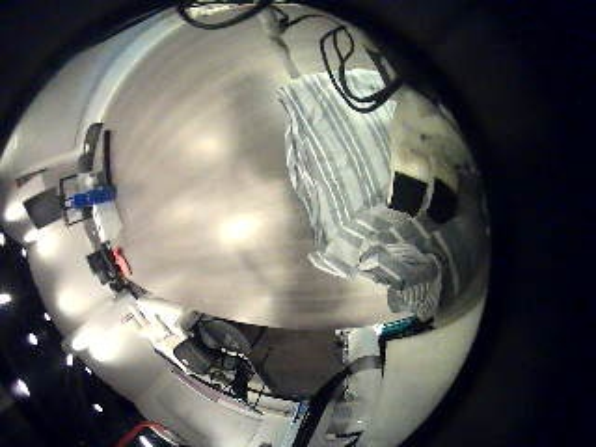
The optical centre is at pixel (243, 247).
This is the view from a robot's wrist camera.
3D dist the point at (321,205) to the point at (207,343) - 1.582 m
straight-line distance the point at (280,172) to the point at (343,213) - 0.117 m
the point at (298,289) z distance from camera - 0.273 m
viewer distance to the point at (354,170) - 0.143 m
estimated 3D distance, the point at (298,289) to the point at (354,170) - 0.238 m
the point at (151,155) range from camera - 0.311 m
